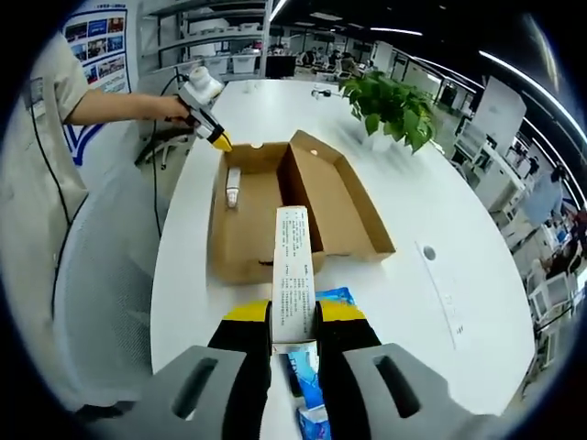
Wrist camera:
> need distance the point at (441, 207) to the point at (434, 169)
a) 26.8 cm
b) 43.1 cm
a
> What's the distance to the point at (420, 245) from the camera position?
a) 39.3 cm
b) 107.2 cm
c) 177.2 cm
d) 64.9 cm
a
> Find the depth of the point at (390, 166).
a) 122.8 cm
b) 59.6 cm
b
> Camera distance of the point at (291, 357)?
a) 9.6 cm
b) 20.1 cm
b
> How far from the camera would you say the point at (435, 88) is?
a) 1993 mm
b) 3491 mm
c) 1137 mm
b
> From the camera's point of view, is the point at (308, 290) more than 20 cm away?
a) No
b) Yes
a
